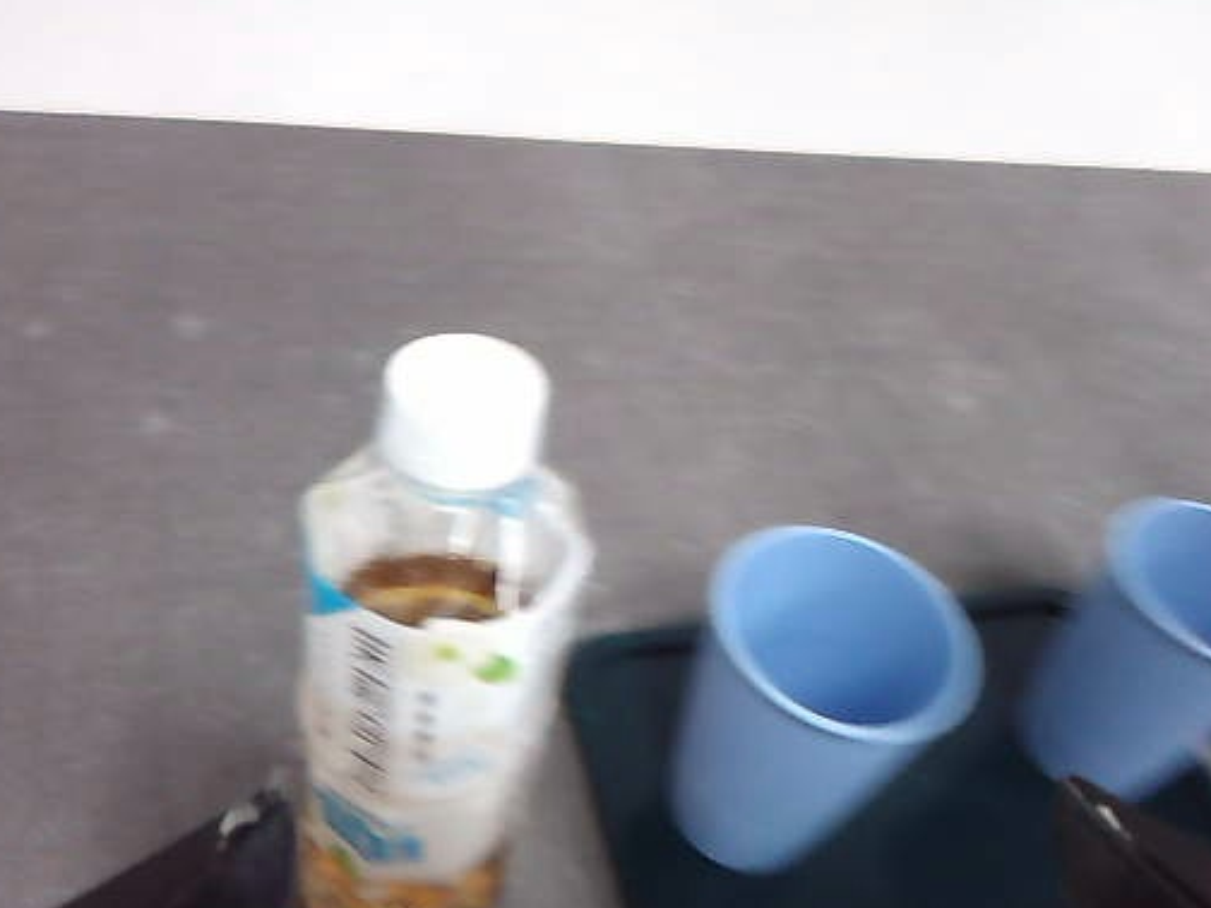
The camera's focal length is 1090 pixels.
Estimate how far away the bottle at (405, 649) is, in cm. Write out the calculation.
Actual span ≈ 5.8 cm
Edge pixels: (306, 648), (563, 651)
Span in pixels = sqrt((563 - 306)^2 + (651 - 648)^2) = 257 px
Depth = focal length * actual span / span in pixels = 1090 * 5.8 / 257 = 24.6 cm
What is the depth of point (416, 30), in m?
0.64
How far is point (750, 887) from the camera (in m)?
0.39
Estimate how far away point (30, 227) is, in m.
0.55
